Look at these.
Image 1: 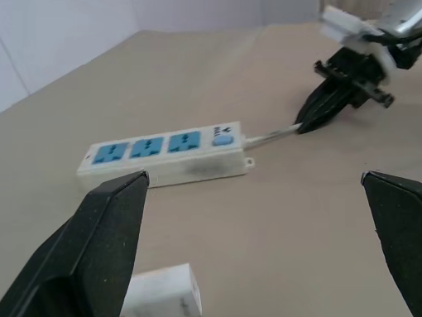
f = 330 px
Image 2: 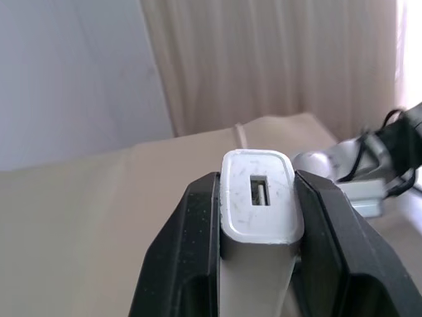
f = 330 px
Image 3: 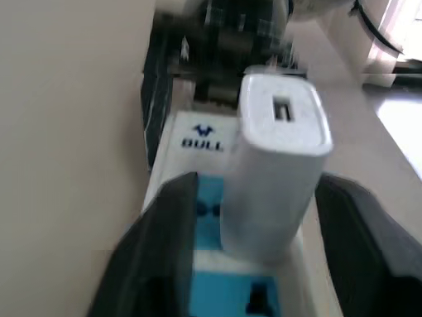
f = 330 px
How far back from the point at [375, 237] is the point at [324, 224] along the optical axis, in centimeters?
3
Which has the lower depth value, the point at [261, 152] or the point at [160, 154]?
point at [261, 152]
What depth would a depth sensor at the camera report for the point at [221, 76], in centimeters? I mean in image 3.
19
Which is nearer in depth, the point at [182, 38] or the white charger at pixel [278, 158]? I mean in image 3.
white charger at pixel [278, 158]
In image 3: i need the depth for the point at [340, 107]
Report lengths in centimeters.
23
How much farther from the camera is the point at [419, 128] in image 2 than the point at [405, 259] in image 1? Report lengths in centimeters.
24
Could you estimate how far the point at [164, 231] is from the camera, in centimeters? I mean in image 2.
7
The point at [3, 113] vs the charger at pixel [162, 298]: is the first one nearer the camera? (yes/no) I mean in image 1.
No
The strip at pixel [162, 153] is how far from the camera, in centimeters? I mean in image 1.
33
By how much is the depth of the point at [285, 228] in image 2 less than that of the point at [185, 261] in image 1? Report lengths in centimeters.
16
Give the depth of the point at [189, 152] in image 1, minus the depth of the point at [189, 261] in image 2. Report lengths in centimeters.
26
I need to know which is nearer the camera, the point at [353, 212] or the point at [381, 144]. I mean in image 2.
point at [353, 212]
